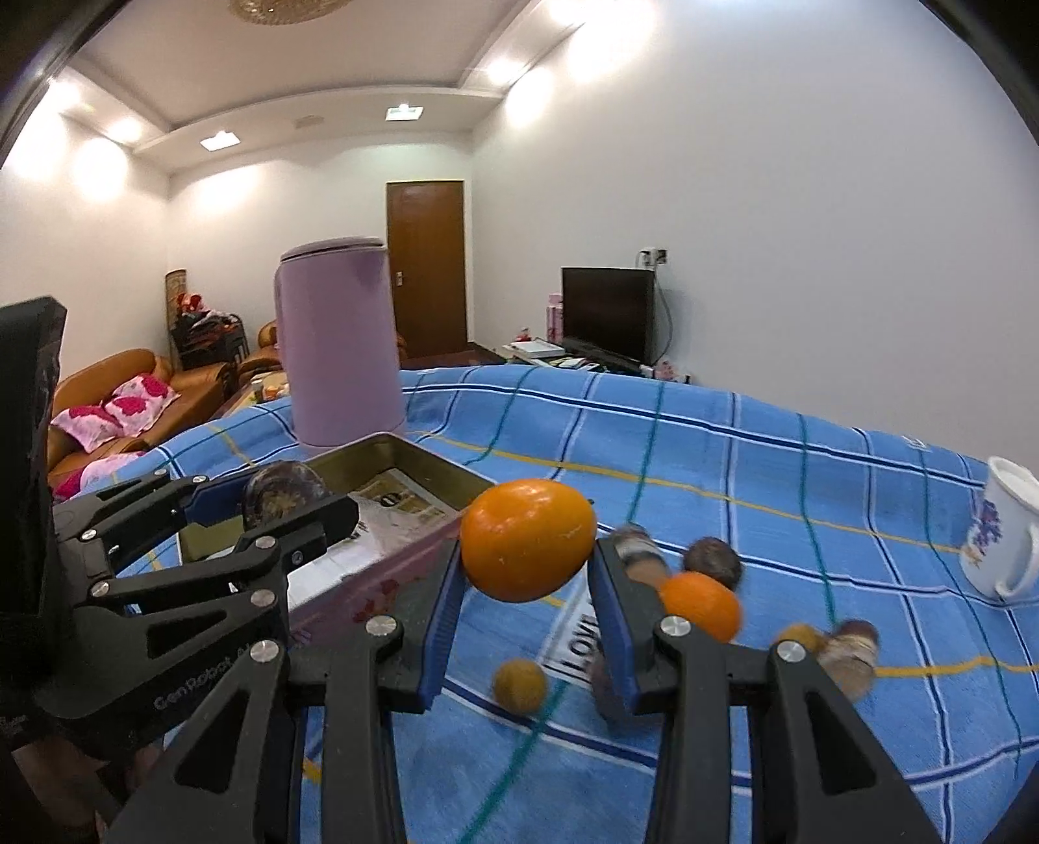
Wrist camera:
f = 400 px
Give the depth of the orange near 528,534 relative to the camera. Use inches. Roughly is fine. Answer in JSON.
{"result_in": 4}
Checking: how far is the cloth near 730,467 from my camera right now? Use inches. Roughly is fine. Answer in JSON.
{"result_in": 13}
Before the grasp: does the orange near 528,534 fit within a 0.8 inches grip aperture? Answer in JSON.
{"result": false}
